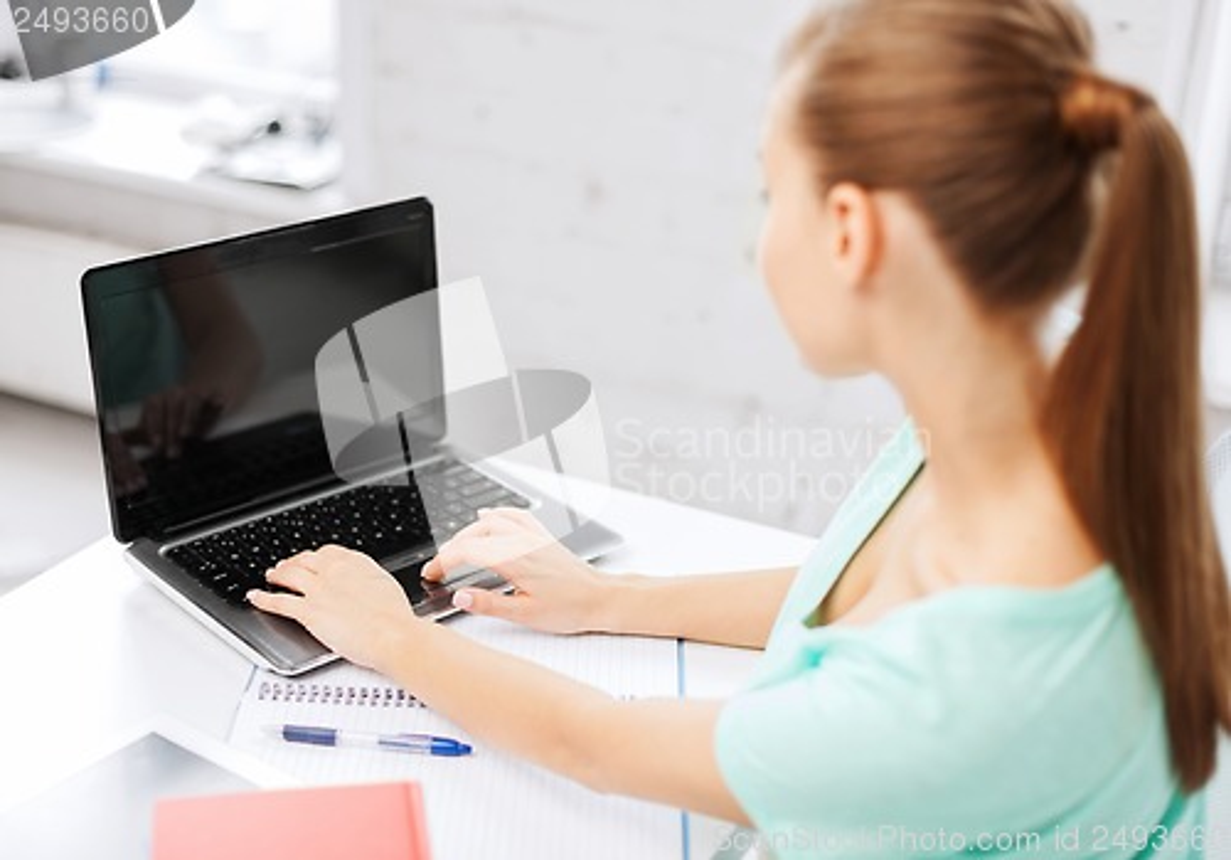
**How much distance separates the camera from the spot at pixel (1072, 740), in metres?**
1.32 meters

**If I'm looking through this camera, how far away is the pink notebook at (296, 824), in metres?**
1.44 meters

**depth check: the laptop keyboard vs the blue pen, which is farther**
the laptop keyboard

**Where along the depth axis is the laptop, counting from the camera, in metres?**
1.86 meters

